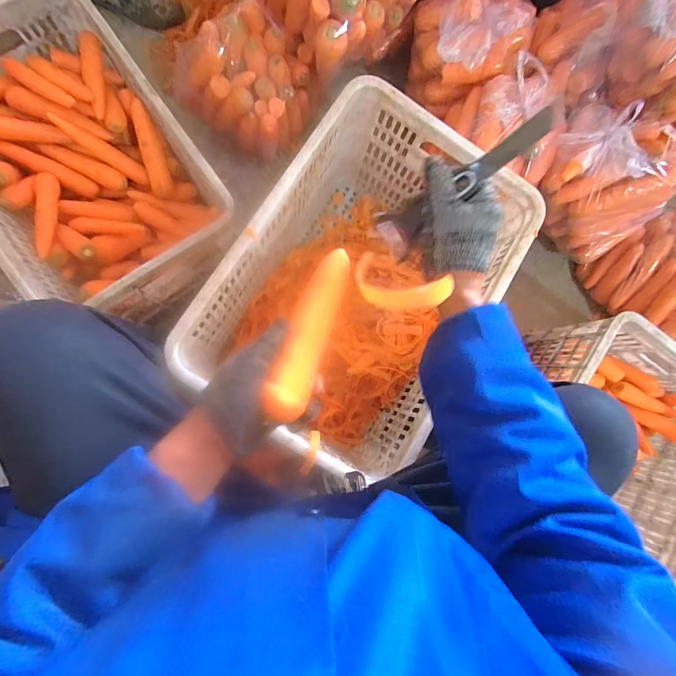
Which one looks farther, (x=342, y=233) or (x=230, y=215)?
(x=342, y=233)

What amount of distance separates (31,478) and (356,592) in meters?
0.330

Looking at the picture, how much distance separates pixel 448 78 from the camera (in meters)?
0.768

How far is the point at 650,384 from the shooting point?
30.92 inches

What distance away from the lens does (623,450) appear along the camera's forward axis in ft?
1.289

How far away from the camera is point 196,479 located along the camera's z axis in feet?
1.004

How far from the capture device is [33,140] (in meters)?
0.686

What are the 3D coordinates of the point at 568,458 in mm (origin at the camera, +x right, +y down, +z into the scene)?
(199, 103, 300)

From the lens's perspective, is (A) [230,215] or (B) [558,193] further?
(B) [558,193]

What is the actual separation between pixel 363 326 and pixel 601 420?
44.4cm

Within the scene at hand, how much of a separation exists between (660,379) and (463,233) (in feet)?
2.510

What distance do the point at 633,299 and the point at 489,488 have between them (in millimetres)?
890

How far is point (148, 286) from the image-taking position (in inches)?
24.88

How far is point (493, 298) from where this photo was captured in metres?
0.602

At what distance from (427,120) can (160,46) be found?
809mm

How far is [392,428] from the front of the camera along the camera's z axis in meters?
0.668

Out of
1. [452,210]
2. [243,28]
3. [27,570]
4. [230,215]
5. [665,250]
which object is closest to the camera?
[27,570]

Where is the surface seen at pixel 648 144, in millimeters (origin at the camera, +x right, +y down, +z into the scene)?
(617, -384, 692)

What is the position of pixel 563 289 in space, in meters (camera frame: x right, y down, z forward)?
(0.658, -0.142, 1.017)

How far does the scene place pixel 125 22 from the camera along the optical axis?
90.8 cm

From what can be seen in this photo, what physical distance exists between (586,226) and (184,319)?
0.900 metres

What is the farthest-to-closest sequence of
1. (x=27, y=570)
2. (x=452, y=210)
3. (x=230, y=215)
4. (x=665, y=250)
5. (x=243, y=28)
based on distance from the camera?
(x=665, y=250), (x=243, y=28), (x=230, y=215), (x=452, y=210), (x=27, y=570)

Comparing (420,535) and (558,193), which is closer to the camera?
(420,535)
